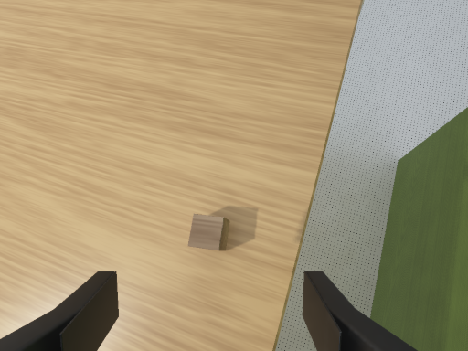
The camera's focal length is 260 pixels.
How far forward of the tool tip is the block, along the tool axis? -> Around 7 centimeters to go.
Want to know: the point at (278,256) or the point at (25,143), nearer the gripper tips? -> Closest is the point at (278,256).
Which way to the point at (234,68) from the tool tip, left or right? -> Looks like right.
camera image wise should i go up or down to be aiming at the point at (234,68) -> Head up to aim at the point at (234,68).
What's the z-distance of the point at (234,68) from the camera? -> Around 25 centimeters.
